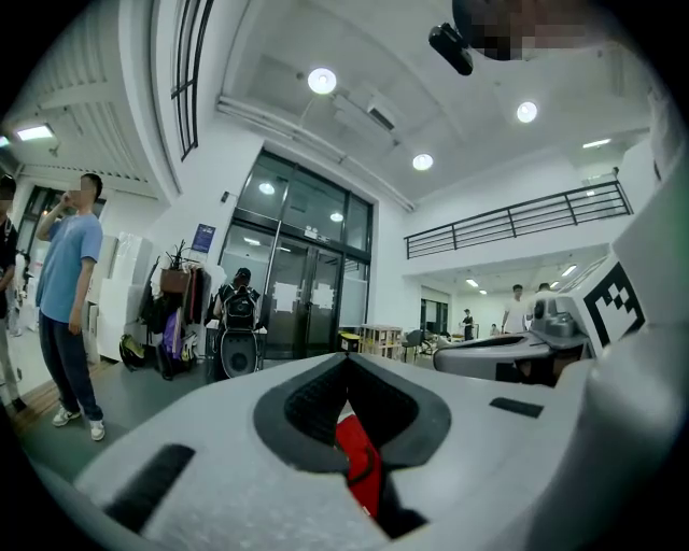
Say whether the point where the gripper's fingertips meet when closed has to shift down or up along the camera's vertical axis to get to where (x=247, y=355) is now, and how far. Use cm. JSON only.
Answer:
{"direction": "down", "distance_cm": 69.0}

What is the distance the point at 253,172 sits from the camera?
291.9cm

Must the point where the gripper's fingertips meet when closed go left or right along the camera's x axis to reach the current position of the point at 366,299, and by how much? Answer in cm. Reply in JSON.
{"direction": "right", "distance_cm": 59.4}

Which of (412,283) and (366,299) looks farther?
(412,283)

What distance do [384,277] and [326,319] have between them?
1927 mm

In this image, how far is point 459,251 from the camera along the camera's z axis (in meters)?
3.662

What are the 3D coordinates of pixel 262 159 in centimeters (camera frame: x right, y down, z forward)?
(-187.2, -264.7, 303.2)

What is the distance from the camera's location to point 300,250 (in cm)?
339.0

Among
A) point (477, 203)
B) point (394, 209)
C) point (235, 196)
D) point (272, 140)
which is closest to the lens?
point (235, 196)

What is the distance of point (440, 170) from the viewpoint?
3.744 meters

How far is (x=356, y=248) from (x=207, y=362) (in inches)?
155.39

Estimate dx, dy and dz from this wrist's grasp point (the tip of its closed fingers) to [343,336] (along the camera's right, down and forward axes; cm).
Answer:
(-1.3, 136.0, 351.8)

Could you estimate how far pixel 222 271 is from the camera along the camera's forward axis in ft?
6.800

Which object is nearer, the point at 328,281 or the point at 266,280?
the point at 266,280

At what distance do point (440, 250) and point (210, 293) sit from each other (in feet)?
16.916

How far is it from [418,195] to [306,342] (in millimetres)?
5455

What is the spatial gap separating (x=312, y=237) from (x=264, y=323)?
2.033m

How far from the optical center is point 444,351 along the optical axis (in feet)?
0.471

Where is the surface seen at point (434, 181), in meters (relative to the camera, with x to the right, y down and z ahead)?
(2.718, -2.840, 4.145)

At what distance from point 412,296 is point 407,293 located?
336 mm

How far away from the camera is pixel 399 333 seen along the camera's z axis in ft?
8.926

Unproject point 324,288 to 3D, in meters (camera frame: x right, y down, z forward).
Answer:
(-0.438, 0.306, 3.612)

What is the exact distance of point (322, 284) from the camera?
3592mm

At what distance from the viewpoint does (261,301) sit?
9.141ft

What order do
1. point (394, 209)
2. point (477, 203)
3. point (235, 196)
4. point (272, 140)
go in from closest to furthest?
point (235, 196), point (272, 140), point (477, 203), point (394, 209)

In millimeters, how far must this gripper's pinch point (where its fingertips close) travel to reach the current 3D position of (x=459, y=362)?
108

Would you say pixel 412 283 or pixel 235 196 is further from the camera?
pixel 412 283
